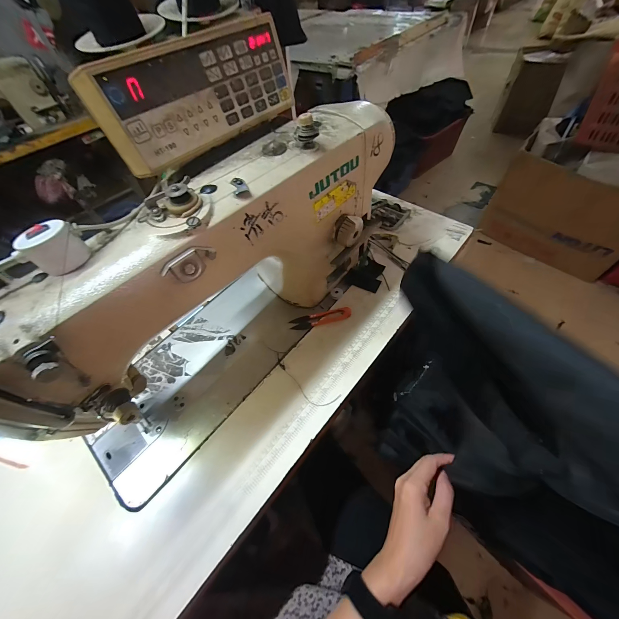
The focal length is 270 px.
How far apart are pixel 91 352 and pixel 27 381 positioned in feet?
0.12

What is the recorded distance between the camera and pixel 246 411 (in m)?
0.37

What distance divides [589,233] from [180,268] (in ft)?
5.30

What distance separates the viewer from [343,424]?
0.53 meters

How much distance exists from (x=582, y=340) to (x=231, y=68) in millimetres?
1612

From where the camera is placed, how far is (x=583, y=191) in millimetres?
1080

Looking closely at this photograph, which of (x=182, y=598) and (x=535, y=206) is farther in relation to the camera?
(x=535, y=206)

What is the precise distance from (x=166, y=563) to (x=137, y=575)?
0.03m

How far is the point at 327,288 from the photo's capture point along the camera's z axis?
1.503 ft

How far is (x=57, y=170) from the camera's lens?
114.7 centimetres

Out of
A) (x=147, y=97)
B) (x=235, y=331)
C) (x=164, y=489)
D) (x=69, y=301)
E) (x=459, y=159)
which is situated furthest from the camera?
(x=459, y=159)

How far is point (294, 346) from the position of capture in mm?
419

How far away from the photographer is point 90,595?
0.943 ft

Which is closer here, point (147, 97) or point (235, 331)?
point (147, 97)

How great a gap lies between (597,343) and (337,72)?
1.64 meters

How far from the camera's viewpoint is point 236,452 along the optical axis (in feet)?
1.13

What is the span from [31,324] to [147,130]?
0.19m

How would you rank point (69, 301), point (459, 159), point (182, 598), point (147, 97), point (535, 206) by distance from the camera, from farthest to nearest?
point (459, 159)
point (535, 206)
point (182, 598)
point (147, 97)
point (69, 301)

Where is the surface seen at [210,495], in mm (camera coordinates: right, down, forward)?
(-120, 224, 323)

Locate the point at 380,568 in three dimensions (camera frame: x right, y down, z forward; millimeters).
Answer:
(74, 271, 281)

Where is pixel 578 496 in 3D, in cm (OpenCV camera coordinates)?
(17.5, 12.1, 17.4)

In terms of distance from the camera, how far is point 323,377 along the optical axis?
1.280ft
